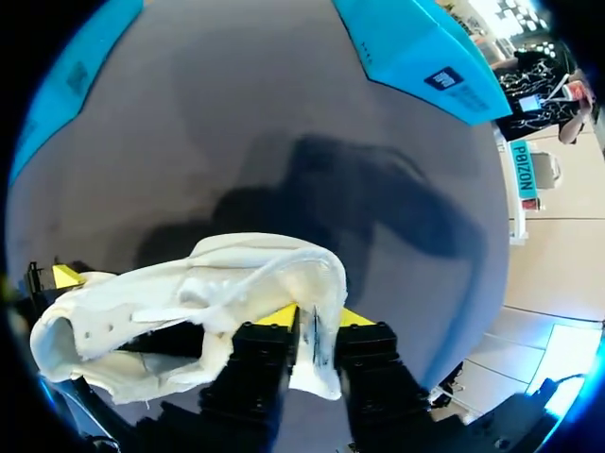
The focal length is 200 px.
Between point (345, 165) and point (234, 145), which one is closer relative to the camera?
point (234, 145)

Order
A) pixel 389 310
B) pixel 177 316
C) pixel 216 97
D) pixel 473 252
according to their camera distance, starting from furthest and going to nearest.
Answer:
pixel 473 252 > pixel 389 310 > pixel 216 97 > pixel 177 316

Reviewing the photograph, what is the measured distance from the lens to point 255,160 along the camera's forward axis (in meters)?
0.17

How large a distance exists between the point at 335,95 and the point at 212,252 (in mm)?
212

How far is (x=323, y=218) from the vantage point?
192mm

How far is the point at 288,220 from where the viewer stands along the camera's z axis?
178mm

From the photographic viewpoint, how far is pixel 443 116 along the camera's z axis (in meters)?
0.29

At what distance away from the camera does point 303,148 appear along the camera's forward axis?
0.599 feet

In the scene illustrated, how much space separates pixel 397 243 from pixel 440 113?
29.0 centimetres

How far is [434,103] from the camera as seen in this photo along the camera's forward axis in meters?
0.27

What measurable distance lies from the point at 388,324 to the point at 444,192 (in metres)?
0.22

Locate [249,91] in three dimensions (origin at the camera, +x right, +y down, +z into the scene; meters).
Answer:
(-0.069, -0.145, 0.158)

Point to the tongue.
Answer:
(283, 275)

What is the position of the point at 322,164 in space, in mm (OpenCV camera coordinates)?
(7, -67, 190)

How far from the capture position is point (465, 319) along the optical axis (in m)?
0.33

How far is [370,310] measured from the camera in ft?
0.71

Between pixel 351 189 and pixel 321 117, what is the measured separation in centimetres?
8.6

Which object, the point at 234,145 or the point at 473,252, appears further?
the point at 473,252
